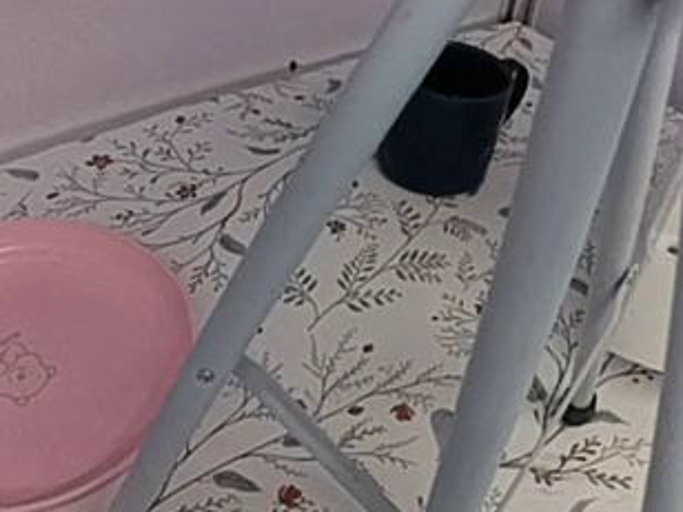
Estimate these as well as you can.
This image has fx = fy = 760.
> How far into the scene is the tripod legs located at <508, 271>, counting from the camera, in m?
That's 0.175 m.
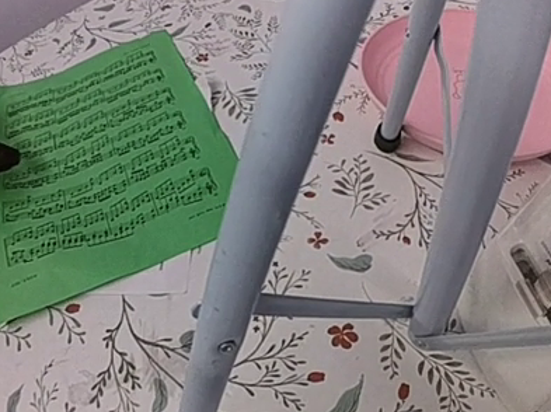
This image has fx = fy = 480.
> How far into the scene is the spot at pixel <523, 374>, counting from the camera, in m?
That's 0.201 m.
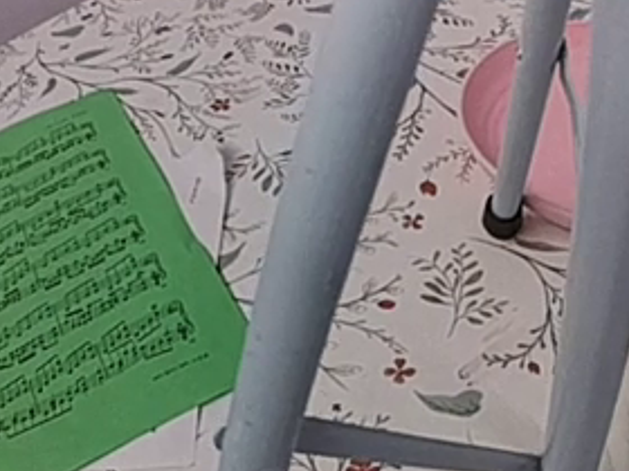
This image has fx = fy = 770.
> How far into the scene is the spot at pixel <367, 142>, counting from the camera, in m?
That's 0.102 m.
